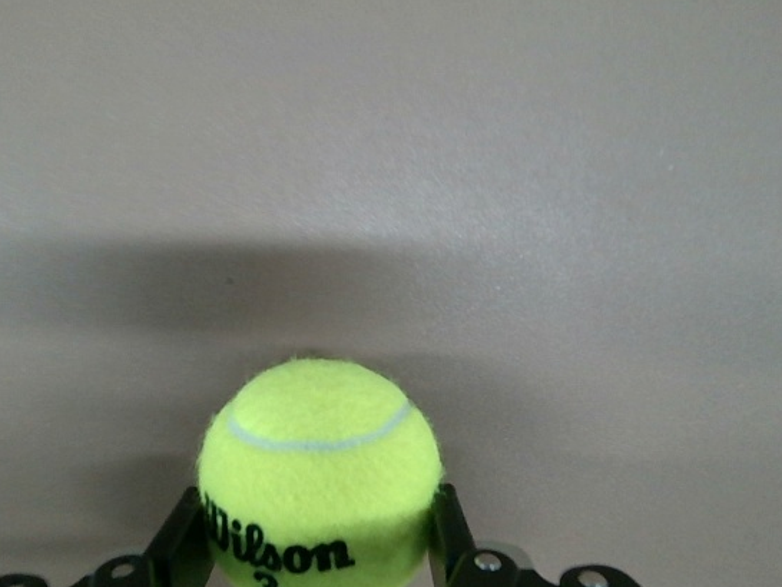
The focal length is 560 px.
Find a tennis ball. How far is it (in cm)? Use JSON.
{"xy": [320, 471], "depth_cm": 12.3}
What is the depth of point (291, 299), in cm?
18.6
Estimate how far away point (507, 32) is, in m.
0.179
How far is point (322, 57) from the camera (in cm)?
17.9
